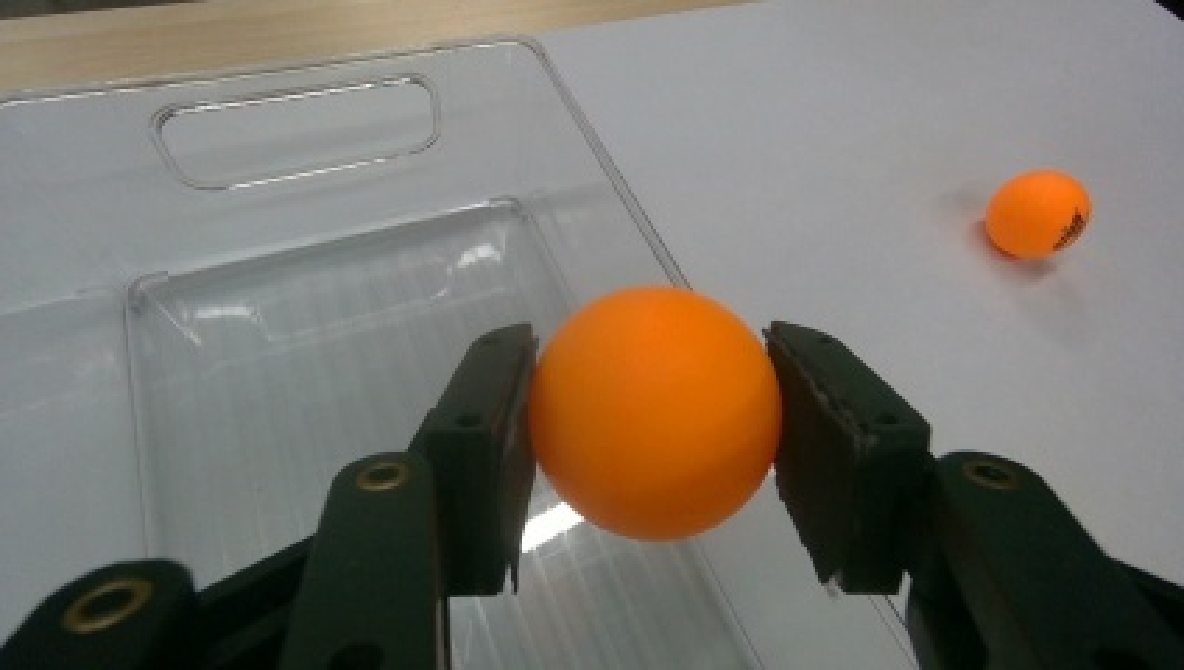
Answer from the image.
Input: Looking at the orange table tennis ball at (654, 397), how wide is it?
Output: 1.3 inches
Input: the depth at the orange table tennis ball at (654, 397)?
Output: 2.8 inches
